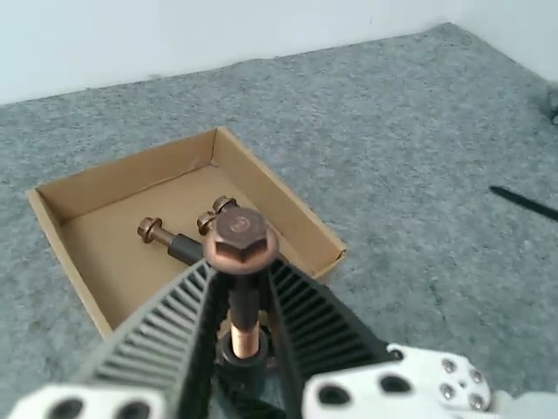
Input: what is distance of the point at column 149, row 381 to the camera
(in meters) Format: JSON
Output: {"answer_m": 0.077}
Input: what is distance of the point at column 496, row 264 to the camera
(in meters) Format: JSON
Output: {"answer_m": 0.347}
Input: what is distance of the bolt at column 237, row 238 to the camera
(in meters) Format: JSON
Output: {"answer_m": 0.104}
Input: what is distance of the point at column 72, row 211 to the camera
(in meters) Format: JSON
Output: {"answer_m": 0.317}
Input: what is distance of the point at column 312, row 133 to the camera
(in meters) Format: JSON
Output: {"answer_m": 0.450}
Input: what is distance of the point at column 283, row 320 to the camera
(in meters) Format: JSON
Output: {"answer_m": 0.097}
